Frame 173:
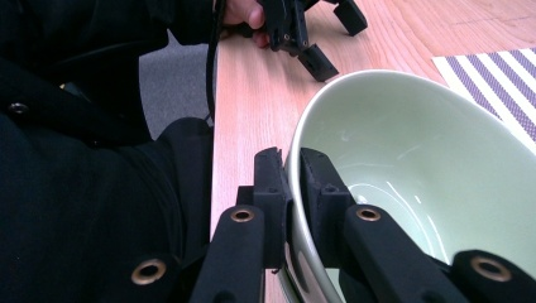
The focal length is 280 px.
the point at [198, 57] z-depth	1450 mm.
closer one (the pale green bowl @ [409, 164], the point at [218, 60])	The pale green bowl @ [409, 164].
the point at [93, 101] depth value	403 mm.
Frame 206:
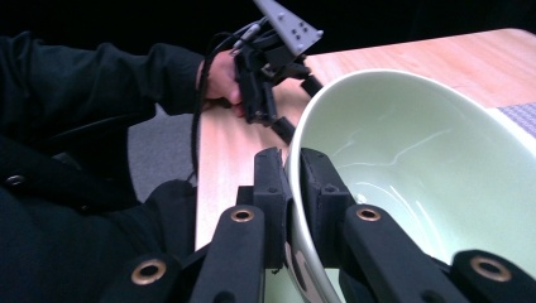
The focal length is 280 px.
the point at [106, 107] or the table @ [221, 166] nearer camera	The table @ [221, 166].
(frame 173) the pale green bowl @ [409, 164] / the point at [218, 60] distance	252 mm.
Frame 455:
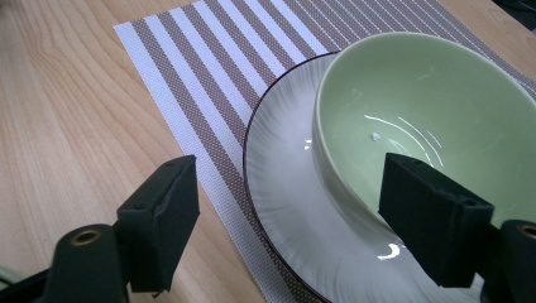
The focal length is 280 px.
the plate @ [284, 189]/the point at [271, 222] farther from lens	The plate @ [284, 189].
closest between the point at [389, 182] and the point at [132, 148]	The point at [389, 182].
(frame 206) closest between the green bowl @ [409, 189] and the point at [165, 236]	The green bowl @ [409, 189].
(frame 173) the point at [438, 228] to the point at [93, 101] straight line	448 mm.
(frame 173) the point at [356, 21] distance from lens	321 mm.
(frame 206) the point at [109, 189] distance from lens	415 mm.
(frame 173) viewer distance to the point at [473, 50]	305 mm.
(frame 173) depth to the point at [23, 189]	172 mm.
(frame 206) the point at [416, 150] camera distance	145 mm.
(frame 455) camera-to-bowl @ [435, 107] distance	182 mm.
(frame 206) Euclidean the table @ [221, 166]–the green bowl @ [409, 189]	215 mm.
